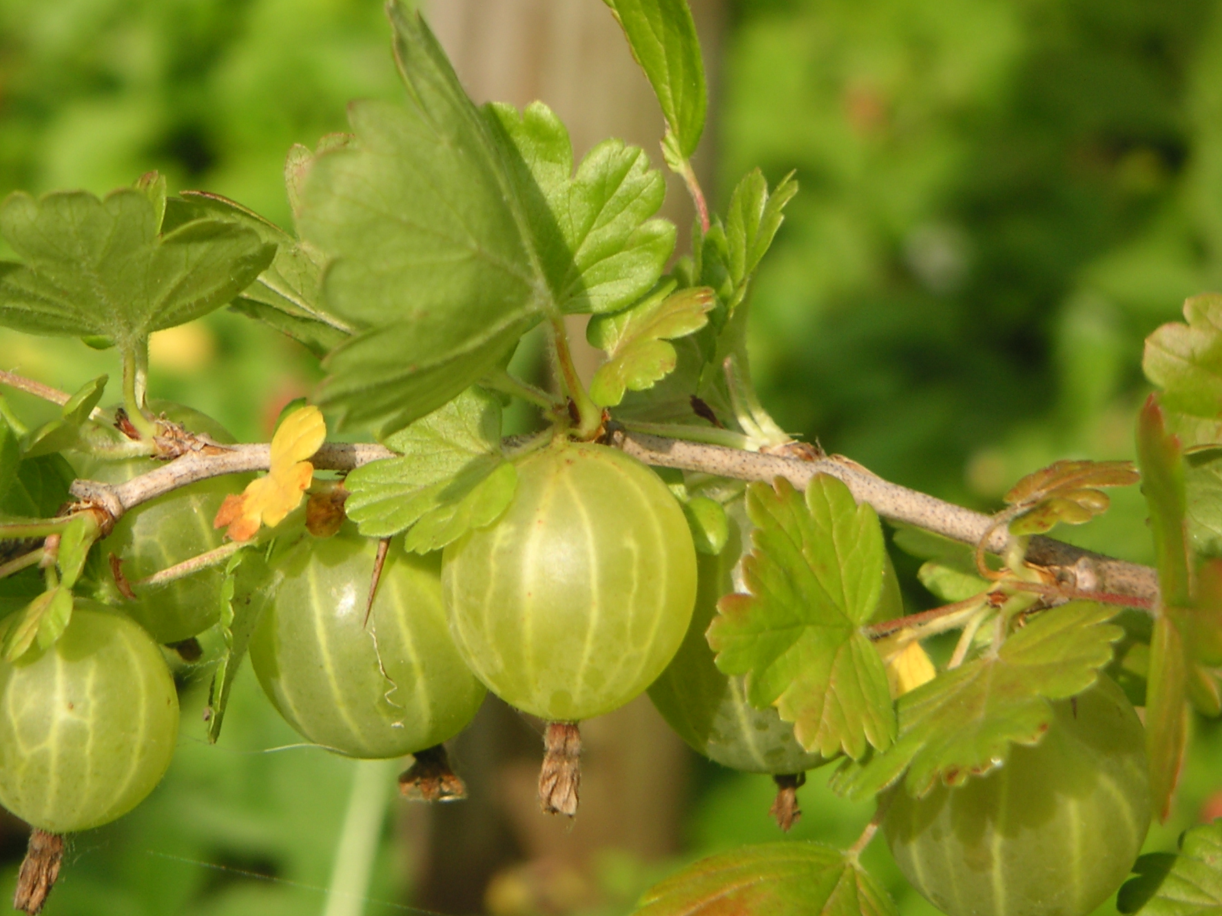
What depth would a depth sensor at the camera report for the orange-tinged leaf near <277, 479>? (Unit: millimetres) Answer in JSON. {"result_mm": 130}
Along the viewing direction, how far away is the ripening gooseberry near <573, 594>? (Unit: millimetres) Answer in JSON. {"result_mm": 122}
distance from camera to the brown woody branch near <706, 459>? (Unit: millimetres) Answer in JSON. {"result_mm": 135}
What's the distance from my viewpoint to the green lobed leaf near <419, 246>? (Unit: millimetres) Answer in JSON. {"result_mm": 116}
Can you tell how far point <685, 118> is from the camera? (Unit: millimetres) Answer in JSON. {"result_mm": 138}
